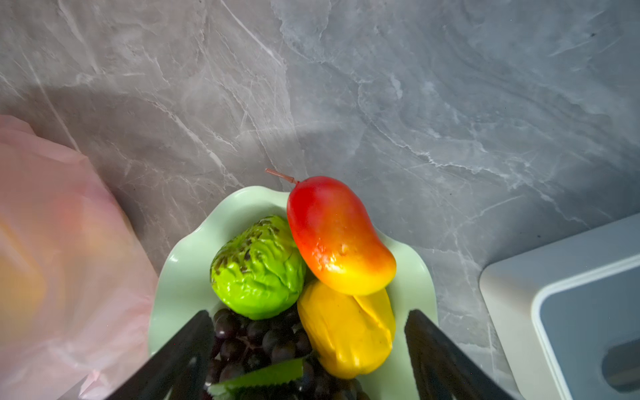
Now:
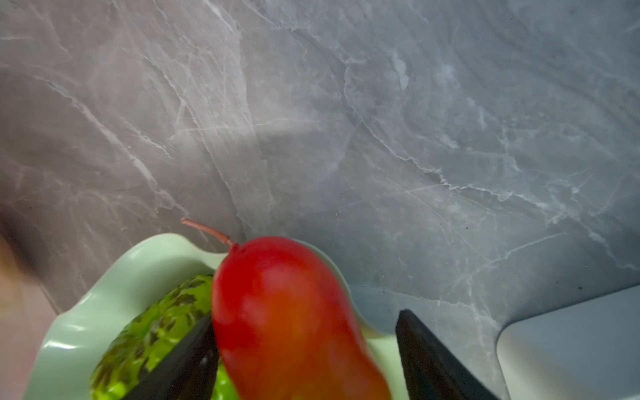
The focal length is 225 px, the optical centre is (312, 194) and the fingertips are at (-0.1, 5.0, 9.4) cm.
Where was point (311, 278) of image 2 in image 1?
[346, 197]
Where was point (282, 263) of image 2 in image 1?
[329, 188]
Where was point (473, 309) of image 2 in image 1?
[459, 255]
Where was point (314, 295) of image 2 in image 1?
[348, 205]
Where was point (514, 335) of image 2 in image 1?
[492, 272]
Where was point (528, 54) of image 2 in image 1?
[484, 73]
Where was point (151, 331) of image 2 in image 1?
[246, 240]
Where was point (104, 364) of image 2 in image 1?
[219, 257]
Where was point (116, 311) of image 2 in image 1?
[214, 241]
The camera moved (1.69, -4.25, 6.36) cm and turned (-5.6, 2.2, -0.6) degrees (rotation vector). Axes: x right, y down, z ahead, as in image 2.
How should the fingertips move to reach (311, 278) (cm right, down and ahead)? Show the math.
In image 1: (346, 197)
Lens distortion: small
Corrected for the turn = (346, 197) rotated by (5.6, -2.2, 0.6) degrees = (337, 175)
Parallax in y = 175 - 278 = -103 px
Pixels from centre = 175 - 194 = -19 px
Depth = (focal length · move down - pixels from centre · move ahead) / parallax = (225 · (-4.25) - (-19) · 6.36) / (-103) = (-956.25 - (-120.84)) / (-103) = -835.41 / (-103) = 8.1 cm
Right of the camera = (x - centre x) · depth / focal length = (311 - 312) · 8.1 / 225 = 0.0 cm
Down from the camera = (y - centre y) · depth / focal length = (278 - 194) · 8.1 / 225 = 3.0 cm
From the fingertips = (right, down, depth) - fingertips = (0.0, 3.0, 8.1) - (-0.1, 5.0, 9.4) = (0.1, -2.0, -1.3) cm
Between the fingers? no
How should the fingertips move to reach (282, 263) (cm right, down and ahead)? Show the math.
In image 1: (329, 188)
Lens distortion: small
Corrected for the turn = (329, 188) rotated by (5.6, -2.2, 0.6) degrees = (321, 166)
Parallax in y = 166 - 263 = -97 px
Pixels from centre = 166 - 194 = -28 px
Depth = (focal length · move down - pixels from centre · move ahead) / parallax = (225 · (-4.25) - (-28) · 6.36) / (-97) = (-956.25 - (-178.08)) / (-97) = -778.17 / (-97) = 8.0 cm
Right of the camera ≈ -1.1 cm
Down from the camera ≈ 2.3 cm
From the fingertips = (right, down, depth) - fingertips = (-1.1, 2.3, 8.0) - (-0.1, 5.0, 9.4) = (-1.0, -2.7, -1.4) cm
Between the fingers? no
